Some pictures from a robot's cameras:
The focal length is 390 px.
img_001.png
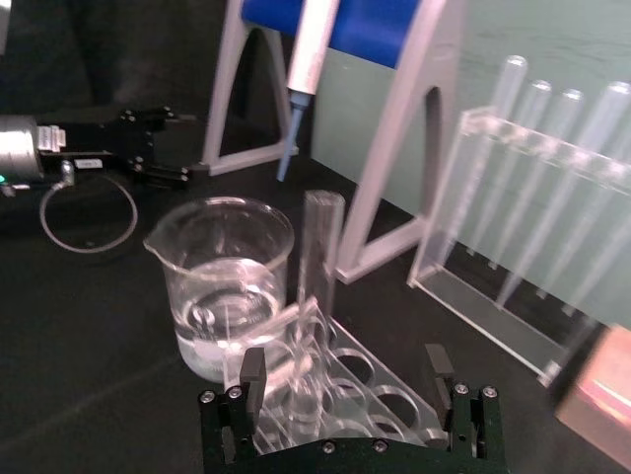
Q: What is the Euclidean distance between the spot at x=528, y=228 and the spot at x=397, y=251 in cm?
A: 40.6
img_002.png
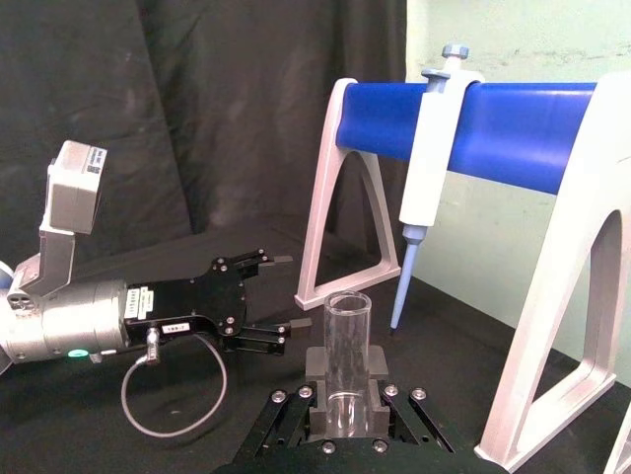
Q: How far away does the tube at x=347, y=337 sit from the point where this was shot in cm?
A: 14.0
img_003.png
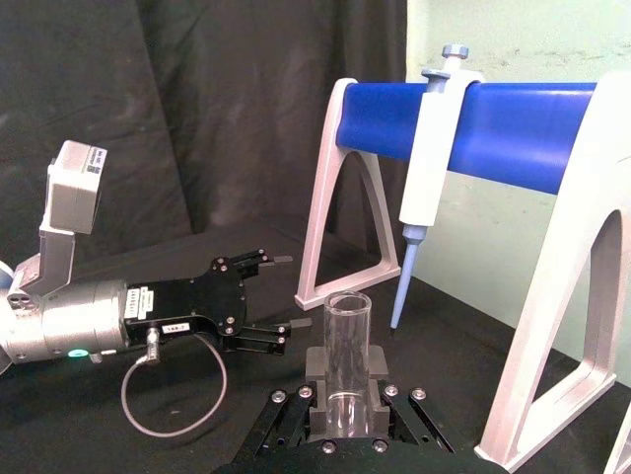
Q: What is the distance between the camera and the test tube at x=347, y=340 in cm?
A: 13.9
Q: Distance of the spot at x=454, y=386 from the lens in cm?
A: 38.4
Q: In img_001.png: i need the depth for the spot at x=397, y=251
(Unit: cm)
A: 46.6
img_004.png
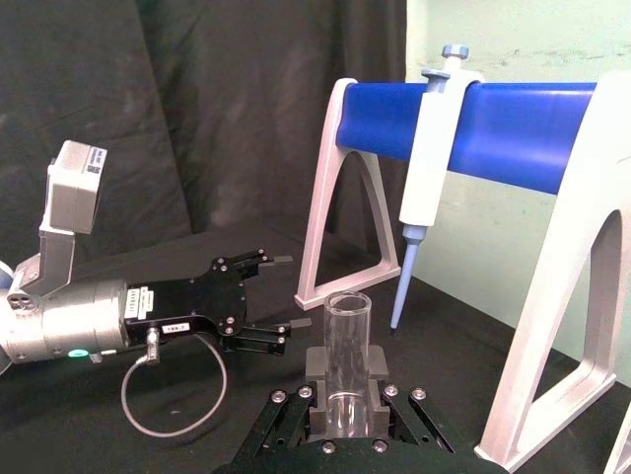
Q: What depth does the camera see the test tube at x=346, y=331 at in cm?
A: 13.9
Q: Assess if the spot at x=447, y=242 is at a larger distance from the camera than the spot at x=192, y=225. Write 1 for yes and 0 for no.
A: 1
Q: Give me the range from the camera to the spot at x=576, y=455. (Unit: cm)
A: 30.9
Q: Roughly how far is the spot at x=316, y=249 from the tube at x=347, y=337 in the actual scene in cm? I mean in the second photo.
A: 35.3
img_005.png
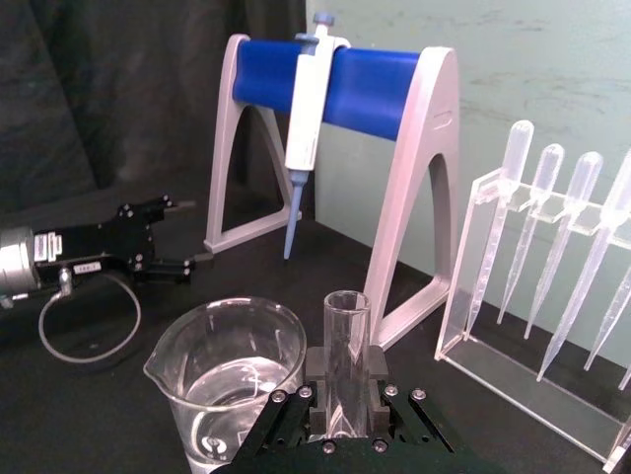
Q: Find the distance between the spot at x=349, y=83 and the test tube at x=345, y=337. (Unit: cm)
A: 27.6
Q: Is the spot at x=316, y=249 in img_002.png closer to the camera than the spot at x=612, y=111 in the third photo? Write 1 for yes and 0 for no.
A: 0
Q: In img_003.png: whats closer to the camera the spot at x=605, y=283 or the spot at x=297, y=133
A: spot at x=605, y=283
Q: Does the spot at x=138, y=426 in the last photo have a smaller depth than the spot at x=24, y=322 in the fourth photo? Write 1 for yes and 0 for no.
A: 0
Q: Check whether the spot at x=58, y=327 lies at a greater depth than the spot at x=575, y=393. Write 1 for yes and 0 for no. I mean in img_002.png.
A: 0
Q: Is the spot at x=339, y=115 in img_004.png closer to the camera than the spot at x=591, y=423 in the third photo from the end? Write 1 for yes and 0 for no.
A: 0
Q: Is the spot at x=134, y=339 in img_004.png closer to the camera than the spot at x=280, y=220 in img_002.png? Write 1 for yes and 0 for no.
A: 1
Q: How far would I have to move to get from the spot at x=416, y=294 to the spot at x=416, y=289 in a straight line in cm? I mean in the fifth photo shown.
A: 3.2
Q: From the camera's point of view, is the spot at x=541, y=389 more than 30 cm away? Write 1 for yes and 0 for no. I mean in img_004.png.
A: 1
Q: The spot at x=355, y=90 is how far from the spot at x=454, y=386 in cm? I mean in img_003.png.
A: 32.4
